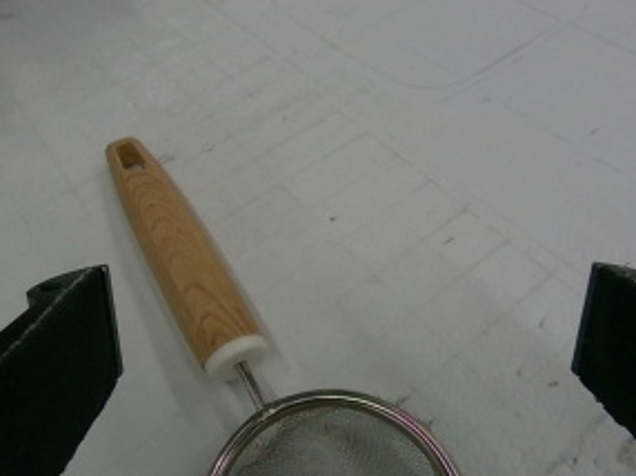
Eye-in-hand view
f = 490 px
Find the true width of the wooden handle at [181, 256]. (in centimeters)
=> My estimate is 2.3 cm.
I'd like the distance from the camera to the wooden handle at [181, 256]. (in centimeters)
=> Its depth is about 15.9 cm.
